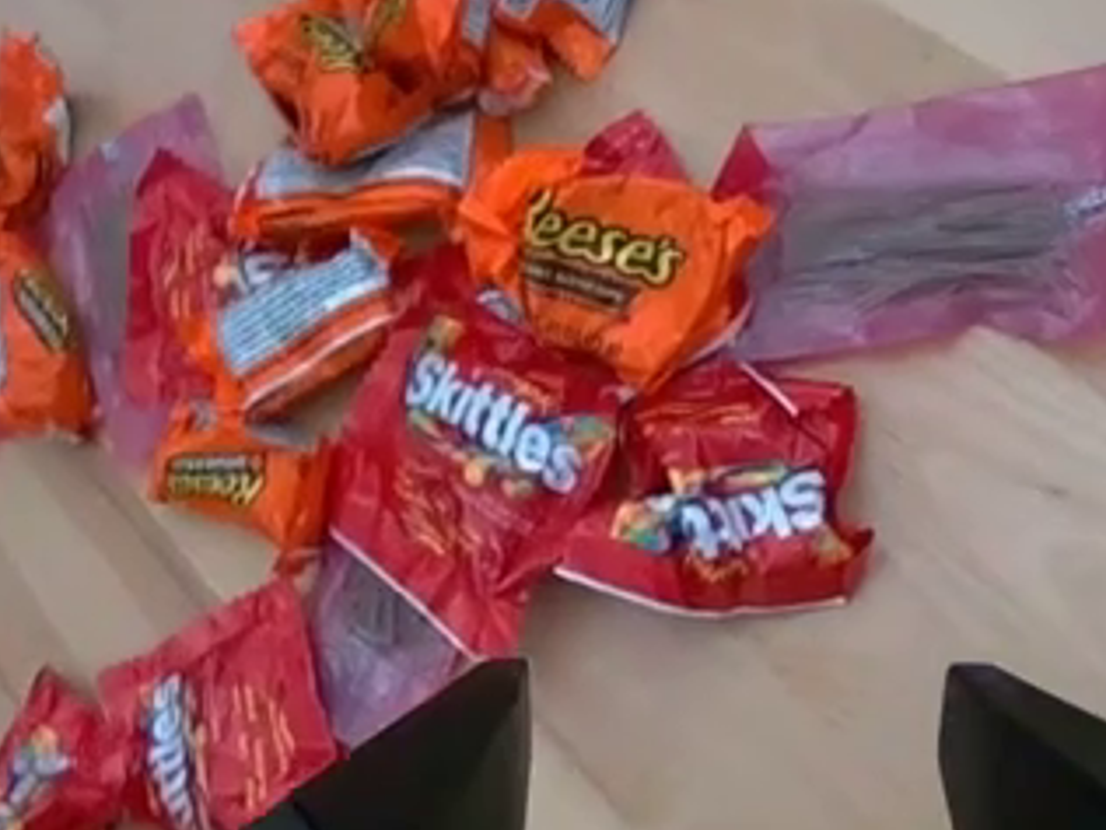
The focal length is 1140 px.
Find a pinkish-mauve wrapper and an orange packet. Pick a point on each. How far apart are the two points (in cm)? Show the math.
Pinkish-mauve wrapper: at (946, 197), depth ≈ 25.7 cm
Orange packet: at (610, 250), depth ≈ 26.1 cm
Difference in the image plane ≈ 7.7 cm
Depth difference = 26.1 - 25.7 = 0.4 cm
Straight-line distance = sqrt(difference in the image plane^2 + depth difference^2) = sqrt(7.7^2 + 0.4^2) = 7.7 cm
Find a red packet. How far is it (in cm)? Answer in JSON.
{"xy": [50, 793], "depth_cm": 30.5}
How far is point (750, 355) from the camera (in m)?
0.27
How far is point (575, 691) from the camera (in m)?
0.27
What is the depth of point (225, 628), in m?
0.31
